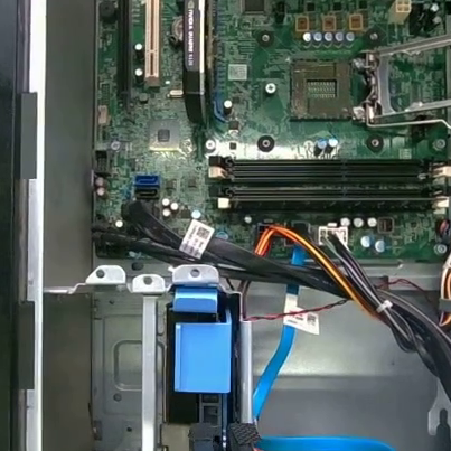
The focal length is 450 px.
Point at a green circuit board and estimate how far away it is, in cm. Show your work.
Location: (146, 134)
Edge pixels: (96, 126), (446, 131)
Size in the image = sqrt((446 - 96)^2 + (131 - 126)^2) = 350 px
Physical size: about 24.4 cm
Distance from the camera = focal length * physical size / size in the image = 450 * 24.4 / 350 = 31.4 cm
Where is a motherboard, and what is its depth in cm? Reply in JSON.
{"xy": [233, 123], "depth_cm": 31.1}
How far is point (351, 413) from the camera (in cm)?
32.0
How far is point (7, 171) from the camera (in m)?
0.16
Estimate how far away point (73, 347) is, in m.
0.27
